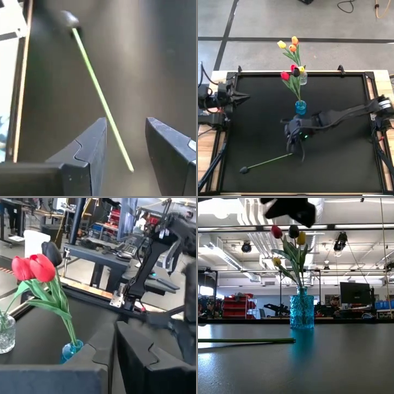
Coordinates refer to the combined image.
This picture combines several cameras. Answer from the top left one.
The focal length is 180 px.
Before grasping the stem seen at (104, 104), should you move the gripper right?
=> no
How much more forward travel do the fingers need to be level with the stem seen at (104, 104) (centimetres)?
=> 19.1cm
